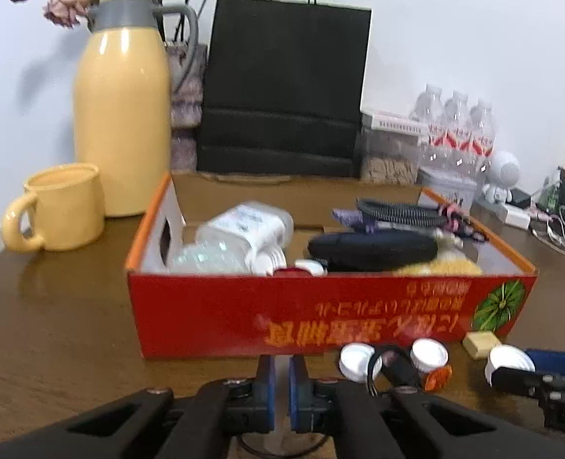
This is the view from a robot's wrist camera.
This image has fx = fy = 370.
The z-distance from the camera to the point at (348, 349) is 24.4 centimetres.
The range from the camera to the point at (553, 92) is 64.4 centimetres.
In this photo, of the point at (281, 305) and the point at (10, 155), the one closer to the camera is the point at (281, 305).
The depth of the point at (111, 387) exceeds that of the point at (398, 403) by 11.9 centimetres.
